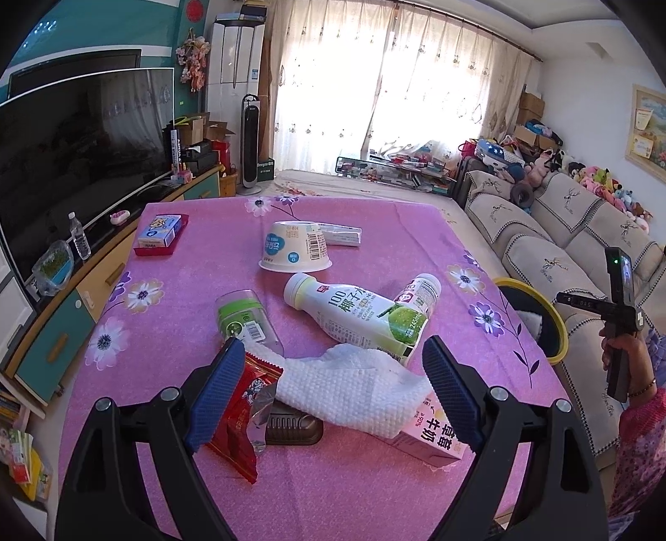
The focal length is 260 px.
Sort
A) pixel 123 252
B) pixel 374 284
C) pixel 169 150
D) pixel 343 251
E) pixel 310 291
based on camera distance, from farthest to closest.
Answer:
pixel 169 150
pixel 123 252
pixel 343 251
pixel 374 284
pixel 310 291

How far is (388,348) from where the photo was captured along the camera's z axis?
0.704 feet

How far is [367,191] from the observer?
216.6 cm

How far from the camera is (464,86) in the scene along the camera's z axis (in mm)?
1988

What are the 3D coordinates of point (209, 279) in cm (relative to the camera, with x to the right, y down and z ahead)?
(-16.2, 1.1, 31.1)

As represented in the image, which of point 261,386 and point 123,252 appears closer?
point 261,386

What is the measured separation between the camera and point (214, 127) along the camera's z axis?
1.755 m

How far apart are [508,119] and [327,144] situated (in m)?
2.174

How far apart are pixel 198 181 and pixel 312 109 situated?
1.530 metres

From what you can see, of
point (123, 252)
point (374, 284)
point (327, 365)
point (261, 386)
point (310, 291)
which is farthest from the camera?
point (123, 252)

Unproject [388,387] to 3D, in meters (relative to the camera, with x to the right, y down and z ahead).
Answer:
(0.041, 0.086, 0.174)

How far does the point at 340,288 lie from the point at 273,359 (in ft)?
0.332

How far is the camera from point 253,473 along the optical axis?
13.3cm

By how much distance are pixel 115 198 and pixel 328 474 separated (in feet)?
5.725

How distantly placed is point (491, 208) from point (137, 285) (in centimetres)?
211.0

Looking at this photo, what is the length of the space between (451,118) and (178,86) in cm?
271.7

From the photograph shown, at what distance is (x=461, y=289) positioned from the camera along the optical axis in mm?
362

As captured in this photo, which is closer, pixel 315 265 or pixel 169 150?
pixel 315 265

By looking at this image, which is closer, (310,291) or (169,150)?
(310,291)

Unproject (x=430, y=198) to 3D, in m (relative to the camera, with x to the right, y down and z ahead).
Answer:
(0.928, -0.687, 2.267)

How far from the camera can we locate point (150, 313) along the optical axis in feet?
0.816

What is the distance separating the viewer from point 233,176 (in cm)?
210.2

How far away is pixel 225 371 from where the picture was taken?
89 mm
